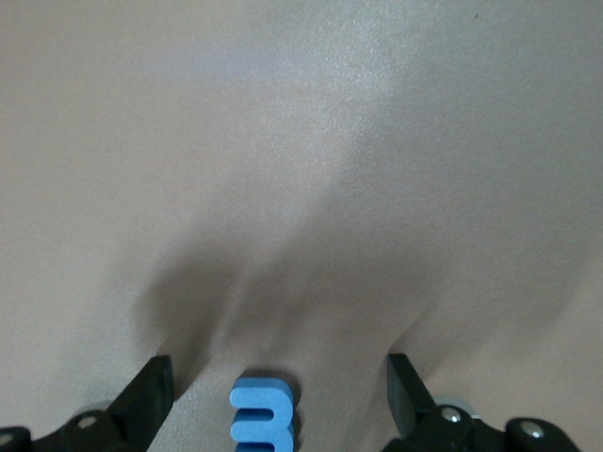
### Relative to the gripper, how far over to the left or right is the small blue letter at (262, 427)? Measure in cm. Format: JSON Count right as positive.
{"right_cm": -0.5}

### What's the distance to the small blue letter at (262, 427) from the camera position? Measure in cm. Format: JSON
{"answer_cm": 13.8}

